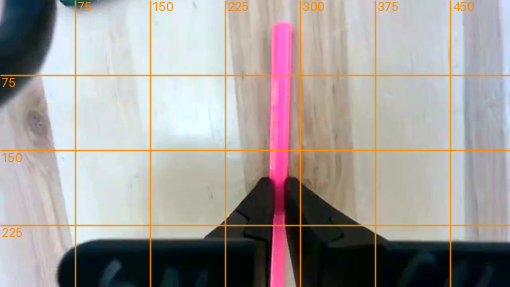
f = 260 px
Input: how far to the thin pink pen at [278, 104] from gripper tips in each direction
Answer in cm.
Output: 0.2 cm to the left; 3.6 cm up; 0.6 cm forward.
